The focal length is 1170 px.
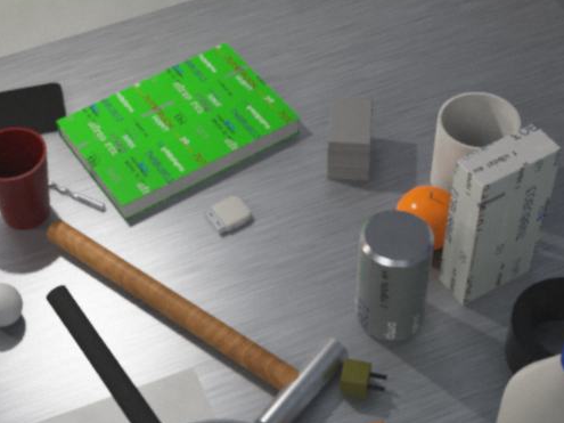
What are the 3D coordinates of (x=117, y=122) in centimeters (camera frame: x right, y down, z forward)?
(-18.2, -9.9, 129.5)

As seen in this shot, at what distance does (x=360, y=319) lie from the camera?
1132 mm

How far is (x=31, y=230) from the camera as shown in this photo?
122.6cm

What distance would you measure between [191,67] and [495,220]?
1.440 ft

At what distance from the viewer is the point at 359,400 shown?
3.574 ft

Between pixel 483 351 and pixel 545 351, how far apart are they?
73mm

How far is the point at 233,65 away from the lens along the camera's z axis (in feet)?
4.43

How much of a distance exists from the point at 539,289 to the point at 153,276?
0.38 metres

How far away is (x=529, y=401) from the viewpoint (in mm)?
791

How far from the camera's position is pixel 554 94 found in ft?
4.41

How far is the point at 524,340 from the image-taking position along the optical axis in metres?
1.07

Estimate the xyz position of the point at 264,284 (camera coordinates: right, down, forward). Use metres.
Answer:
(-0.017, 0.073, 1.177)

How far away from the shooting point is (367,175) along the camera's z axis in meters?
1.26

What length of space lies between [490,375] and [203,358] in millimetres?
269
